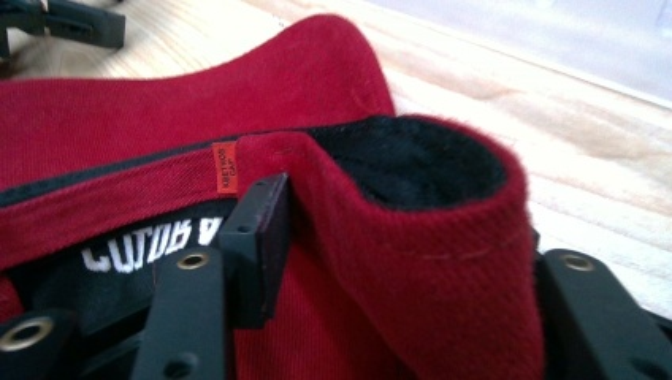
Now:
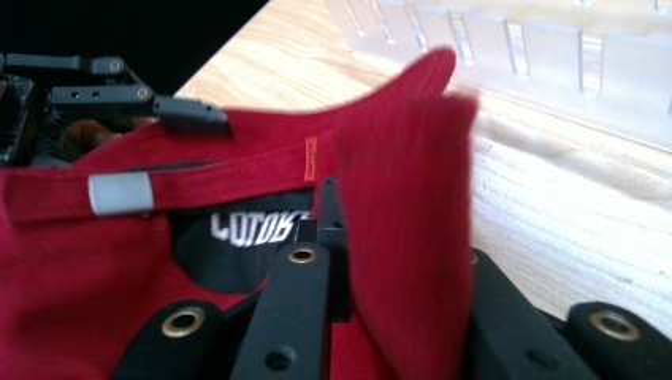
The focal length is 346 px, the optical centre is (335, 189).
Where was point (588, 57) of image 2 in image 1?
out of view
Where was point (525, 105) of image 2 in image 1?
[452, 35]
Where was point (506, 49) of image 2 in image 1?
out of view
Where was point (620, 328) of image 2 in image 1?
on the gripper
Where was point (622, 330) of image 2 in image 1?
on the gripper
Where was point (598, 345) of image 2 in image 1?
on the gripper
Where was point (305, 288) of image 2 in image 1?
on the gripper
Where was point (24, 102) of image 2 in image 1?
out of view
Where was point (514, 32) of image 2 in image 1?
out of view
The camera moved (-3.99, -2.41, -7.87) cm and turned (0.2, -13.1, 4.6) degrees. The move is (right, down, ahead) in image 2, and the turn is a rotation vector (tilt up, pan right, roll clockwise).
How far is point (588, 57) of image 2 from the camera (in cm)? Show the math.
Same point in image 1: out of view, so can't triangulate
Depth: about 16.7 cm
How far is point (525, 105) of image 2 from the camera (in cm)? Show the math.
Same point in image 1: (452, 35)
Lens distortion: small
Corrected for the turn = (452, 35) rotated by (-0.2, 13.1, -4.6) degrees = (534, 6)
Disparity in y = 6 - 105 = -99 px
Pixels from centre = 6 - 189 = -183 px
Depth = (focal length * move down - pixels from centre * move ahead) / disparity = (346 * (-2.41) - (-183) * (-7.87)) / (-99) = (-833.86 - 1440.21) / (-99) = -2274.07 / (-99) = 23.0 cm
